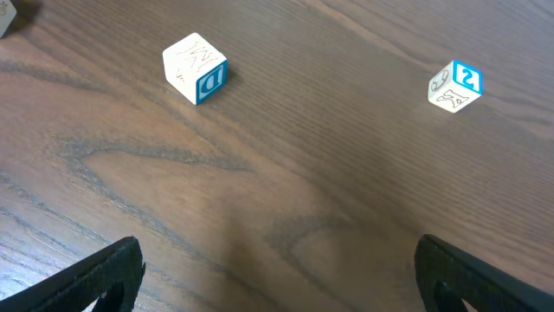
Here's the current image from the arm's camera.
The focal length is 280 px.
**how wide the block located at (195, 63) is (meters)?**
0.041

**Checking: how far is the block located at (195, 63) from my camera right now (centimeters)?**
17.7

